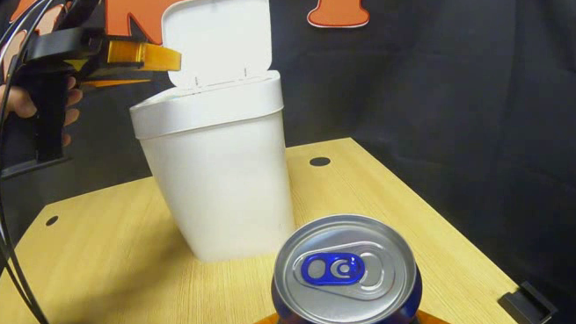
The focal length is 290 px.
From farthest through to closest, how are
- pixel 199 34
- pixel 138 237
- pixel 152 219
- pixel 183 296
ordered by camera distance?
pixel 152 219 > pixel 138 237 > pixel 199 34 > pixel 183 296

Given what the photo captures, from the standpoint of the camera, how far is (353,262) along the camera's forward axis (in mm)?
95

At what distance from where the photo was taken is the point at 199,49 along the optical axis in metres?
0.417

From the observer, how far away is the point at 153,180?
28.23 inches

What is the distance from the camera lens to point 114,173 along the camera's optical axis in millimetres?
719

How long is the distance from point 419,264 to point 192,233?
1.015ft

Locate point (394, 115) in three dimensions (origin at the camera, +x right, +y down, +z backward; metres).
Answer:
(0.289, -0.154, -0.740)

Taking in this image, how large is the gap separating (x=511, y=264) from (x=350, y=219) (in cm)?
84.3

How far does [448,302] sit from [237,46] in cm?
50.7

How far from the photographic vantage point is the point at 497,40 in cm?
45.2

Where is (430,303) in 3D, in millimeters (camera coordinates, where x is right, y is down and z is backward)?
(156, 181, -252)

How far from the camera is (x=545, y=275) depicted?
0.490m

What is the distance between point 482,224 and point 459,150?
10.10 inches

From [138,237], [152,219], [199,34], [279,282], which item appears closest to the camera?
[279,282]

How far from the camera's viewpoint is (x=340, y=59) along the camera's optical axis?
25.19 inches

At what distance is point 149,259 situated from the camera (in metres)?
0.403

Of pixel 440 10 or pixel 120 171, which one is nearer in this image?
pixel 440 10

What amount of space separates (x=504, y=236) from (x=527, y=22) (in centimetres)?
65.3

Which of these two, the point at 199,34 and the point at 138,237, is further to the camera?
the point at 138,237

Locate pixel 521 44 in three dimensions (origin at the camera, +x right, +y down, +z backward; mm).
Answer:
(476, -324, -407)

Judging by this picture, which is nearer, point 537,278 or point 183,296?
point 183,296

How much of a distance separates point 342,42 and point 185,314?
672 mm

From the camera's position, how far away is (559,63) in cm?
34.9
